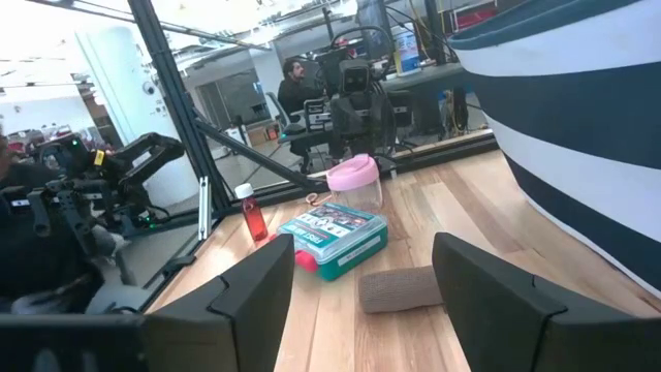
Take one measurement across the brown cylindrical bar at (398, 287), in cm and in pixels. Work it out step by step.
Real size ≈ 4.3 cm
Edge pixels: (395, 269), (402, 310)
Apparent size = sqrt((402 - 395)^2 + (310 - 269)^2) = 42 px
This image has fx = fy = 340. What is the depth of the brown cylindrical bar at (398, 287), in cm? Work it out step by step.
Distance from the camera = focal length * real size / apparent size = 340 * 4.3 / 42 = 34.8 cm
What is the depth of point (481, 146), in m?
0.740
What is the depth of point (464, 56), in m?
0.354
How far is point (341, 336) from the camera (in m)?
0.346
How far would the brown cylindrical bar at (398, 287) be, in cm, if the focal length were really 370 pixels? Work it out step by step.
Distance from the camera = focal length * real size / apparent size = 370 * 4.3 / 42 = 37.9 cm
